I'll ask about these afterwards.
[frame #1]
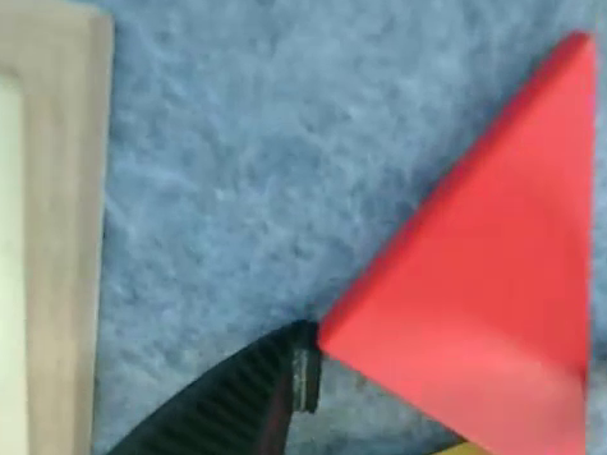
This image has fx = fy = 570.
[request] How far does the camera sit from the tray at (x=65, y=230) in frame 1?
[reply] The tray at (x=65, y=230) in frame 1 sits about 10.0 centimetres away.
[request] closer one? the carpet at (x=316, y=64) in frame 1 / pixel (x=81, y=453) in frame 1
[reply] I'd say the carpet at (x=316, y=64) in frame 1.
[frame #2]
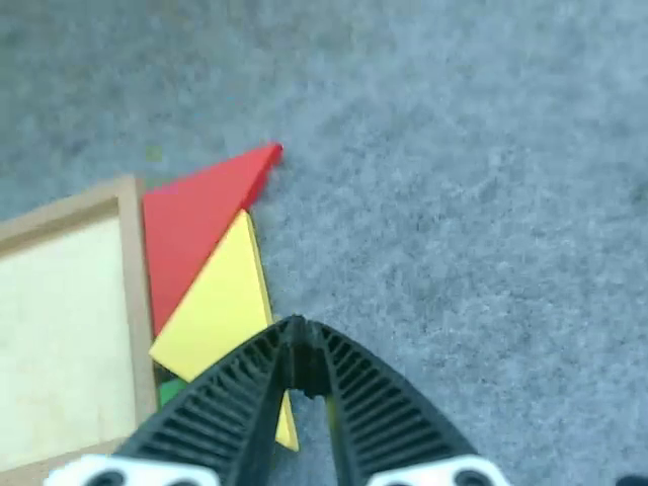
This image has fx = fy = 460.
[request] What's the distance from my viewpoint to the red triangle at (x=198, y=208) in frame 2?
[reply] 19.4 centimetres, roughly.
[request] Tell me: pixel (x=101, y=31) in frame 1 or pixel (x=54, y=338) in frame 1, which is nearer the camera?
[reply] Pixel (x=101, y=31) in frame 1 is nearer.
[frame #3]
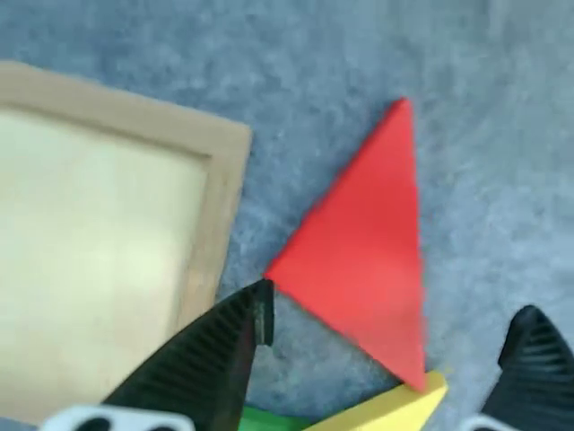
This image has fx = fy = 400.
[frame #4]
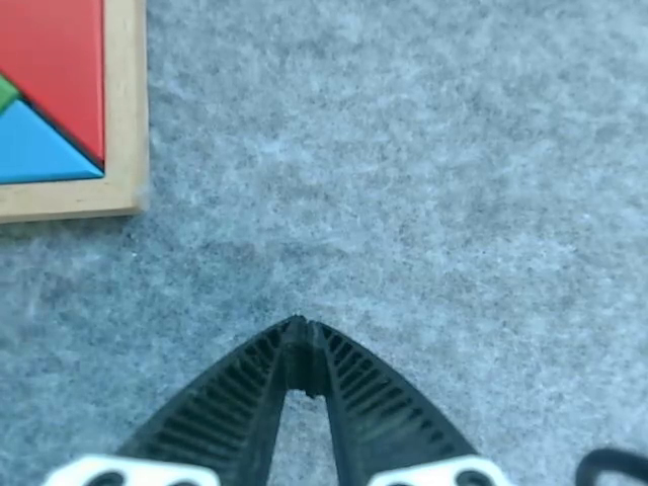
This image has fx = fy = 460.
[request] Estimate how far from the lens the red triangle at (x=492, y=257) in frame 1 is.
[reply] It's about 9.5 centimetres away.
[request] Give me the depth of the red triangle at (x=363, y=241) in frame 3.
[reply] Approximately 12.2 centimetres.
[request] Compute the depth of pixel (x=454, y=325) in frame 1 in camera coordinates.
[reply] I'd say 10.1 centimetres.
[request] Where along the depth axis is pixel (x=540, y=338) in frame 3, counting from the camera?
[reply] It's about 9.3 centimetres away.
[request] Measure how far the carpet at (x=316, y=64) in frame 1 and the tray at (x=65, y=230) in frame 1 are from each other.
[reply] roughly 5.0 centimetres
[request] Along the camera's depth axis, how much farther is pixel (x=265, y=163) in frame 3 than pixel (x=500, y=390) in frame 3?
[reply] Estimated 4.3 centimetres.
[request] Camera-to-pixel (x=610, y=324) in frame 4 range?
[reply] That's 13.2 centimetres.
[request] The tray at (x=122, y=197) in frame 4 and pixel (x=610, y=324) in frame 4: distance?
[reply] Somewhere around 14.2 centimetres.
